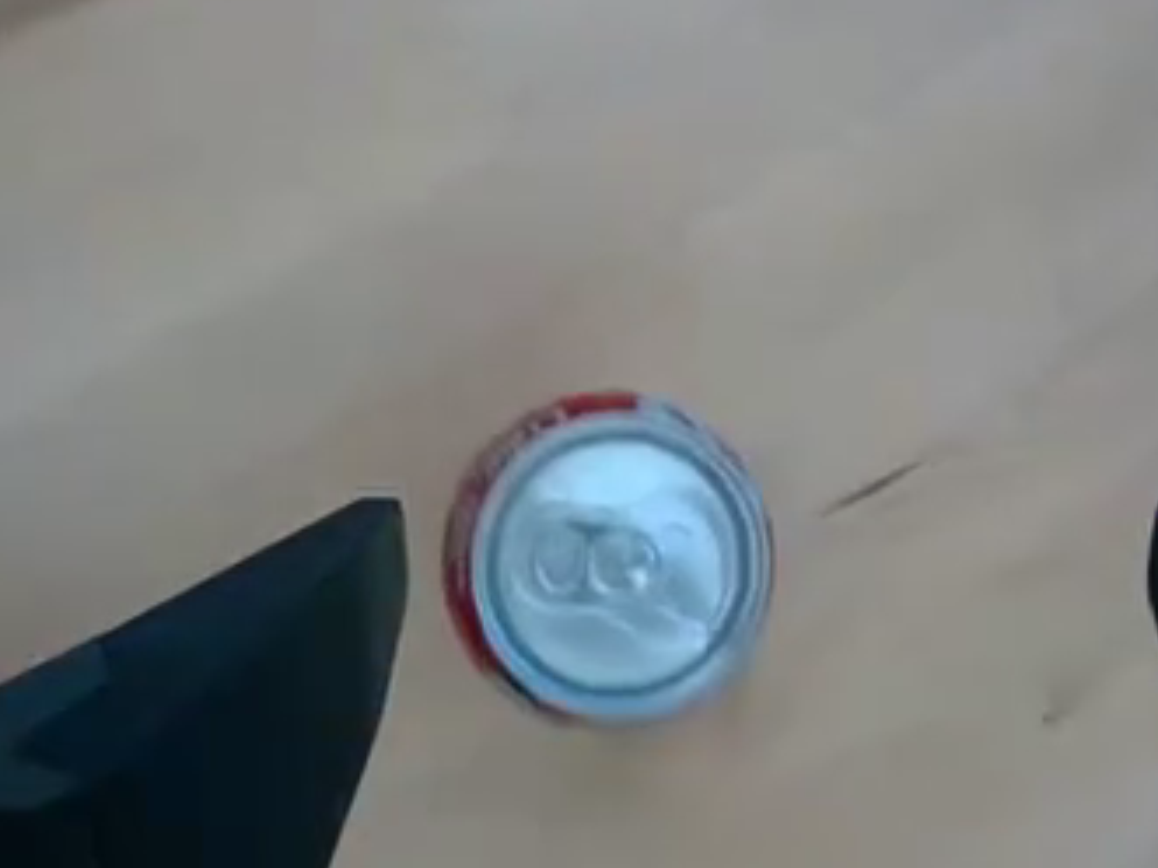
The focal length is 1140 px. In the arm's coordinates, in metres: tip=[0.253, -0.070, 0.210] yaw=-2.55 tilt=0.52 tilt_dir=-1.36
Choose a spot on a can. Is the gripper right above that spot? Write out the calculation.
Can: pixel (606, 544)
Going straight down, the gripper lands at: (609, 524)
Gap right in the image ≈ -0.001 m
Gap up in the image ≈ -0.003 m
Image right, in the arm's axes = (cos(yaw), sin(yaw)) = (cos(-2.55), sin(-2.55)) = (-0.830, -0.558)
Image up, in the arm's axes = (-sin(yaw), cos(yaw)) = (0.558, -0.830)
Move = gap right × image right + gap up × image up = -0.001 × (-0.830, -0.558) + (-0.003) × (0.558, -0.830) = (-0.001, 0.003) m
Goal = tip + move = (0.253, -0.070) + (-0.001, 0.003) = (0.252, -0.067) m
Length of the move = √((-0.001)² + 0.003²) = 0.003 m
Lined up (within 0.02 m)? 0.003 < 0.02, so yes
